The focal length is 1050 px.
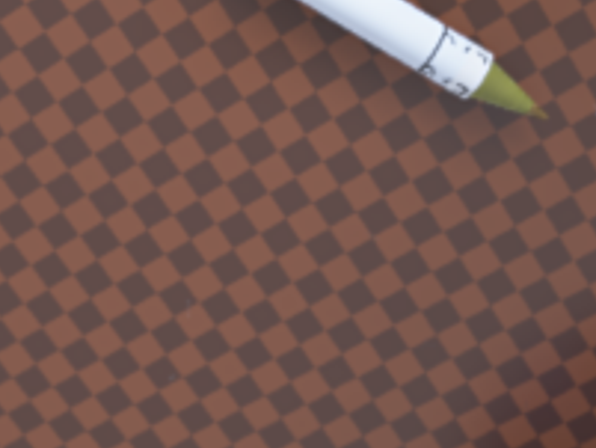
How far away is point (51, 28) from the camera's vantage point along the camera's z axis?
0.892ft

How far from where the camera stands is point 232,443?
316 millimetres

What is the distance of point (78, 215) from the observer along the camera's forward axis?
0.954ft

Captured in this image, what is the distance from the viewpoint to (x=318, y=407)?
0.311m

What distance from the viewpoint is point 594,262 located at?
0.960 feet
